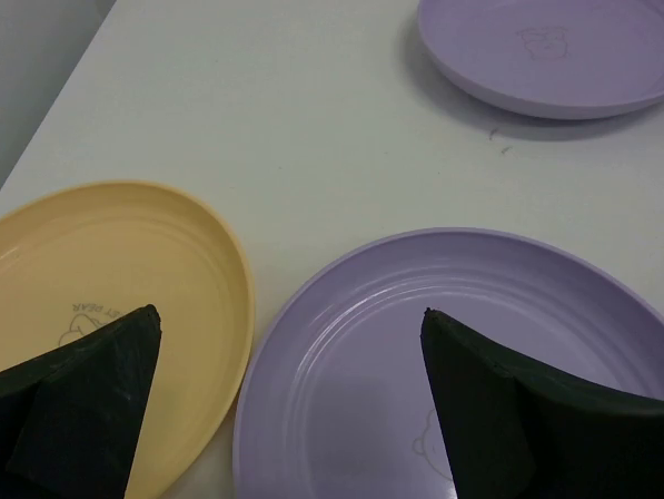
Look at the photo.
Which way, right or left, should the yellow-orange plate at pixel <97, 251> be shifted to be centred horizontally in the image?
a) left
b) right
Answer: b
Would 0.2 m of travel straight ahead put the fingertips further forward than the lavender plate at pixel <538, 58>?
a) No
b) Yes
Answer: a
Given that the yellow-orange plate at pixel <97, 251> won't move, must the lavender plate at pixel <538, 58> go left or right to reach it?
a) right
b) left
Answer: b
For moving the lavender plate at pixel <538, 58> to the yellow-orange plate at pixel <97, 251>, state the direction in the image: up or down.
a) down
b) up
Answer: a
